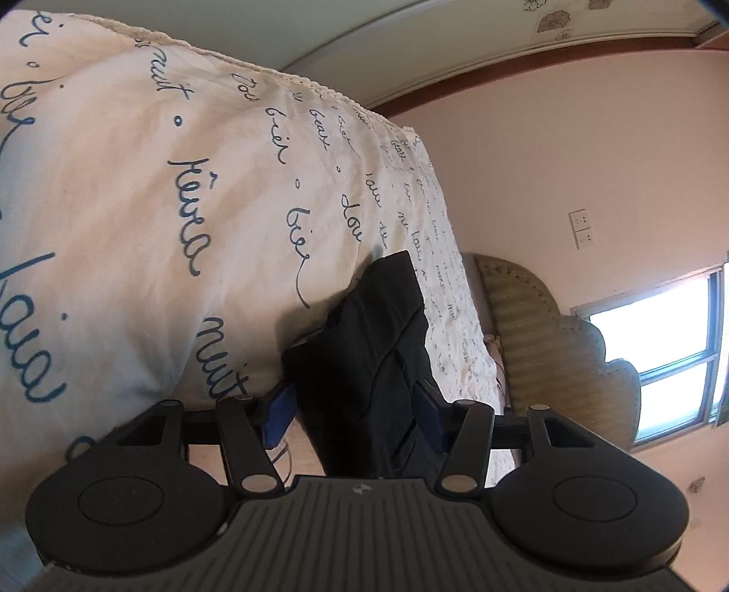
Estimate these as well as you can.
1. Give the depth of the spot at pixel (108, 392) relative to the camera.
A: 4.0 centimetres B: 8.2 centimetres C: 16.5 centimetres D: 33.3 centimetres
B
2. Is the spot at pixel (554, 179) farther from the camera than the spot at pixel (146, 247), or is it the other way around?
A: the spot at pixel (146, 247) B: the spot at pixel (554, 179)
B
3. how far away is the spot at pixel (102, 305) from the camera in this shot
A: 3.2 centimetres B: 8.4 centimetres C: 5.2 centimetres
B
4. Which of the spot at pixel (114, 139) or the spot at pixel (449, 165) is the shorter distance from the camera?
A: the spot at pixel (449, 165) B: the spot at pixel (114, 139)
B
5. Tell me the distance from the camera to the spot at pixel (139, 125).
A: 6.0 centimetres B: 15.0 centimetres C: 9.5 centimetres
C
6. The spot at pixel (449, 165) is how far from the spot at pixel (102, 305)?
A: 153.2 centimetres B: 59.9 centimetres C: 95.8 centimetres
A
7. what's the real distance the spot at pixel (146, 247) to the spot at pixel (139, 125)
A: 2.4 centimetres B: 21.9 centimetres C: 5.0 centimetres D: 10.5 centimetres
C
